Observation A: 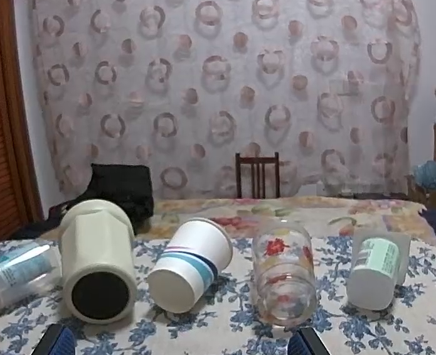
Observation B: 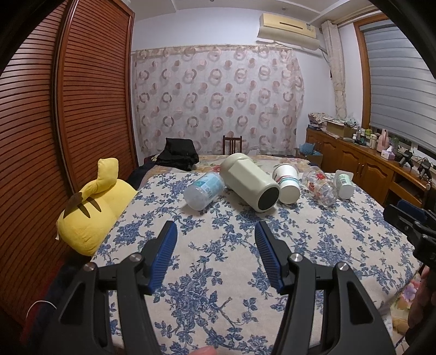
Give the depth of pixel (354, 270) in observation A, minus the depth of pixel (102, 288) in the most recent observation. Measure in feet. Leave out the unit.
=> 0.9
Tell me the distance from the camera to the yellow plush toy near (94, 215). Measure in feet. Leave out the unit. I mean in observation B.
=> 1.5
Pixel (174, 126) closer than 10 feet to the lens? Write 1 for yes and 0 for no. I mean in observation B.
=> 1
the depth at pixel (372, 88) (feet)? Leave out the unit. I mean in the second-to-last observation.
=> 7.1
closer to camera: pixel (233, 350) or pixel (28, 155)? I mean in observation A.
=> pixel (233, 350)
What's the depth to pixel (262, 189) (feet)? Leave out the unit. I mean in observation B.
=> 1.0
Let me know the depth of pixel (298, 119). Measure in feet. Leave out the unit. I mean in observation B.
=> 6.6
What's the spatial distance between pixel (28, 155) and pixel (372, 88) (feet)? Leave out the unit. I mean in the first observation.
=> 6.3
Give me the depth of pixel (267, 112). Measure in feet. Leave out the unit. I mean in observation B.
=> 6.6
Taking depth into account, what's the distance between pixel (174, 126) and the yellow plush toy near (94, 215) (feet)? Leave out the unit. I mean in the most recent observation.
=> 6.1
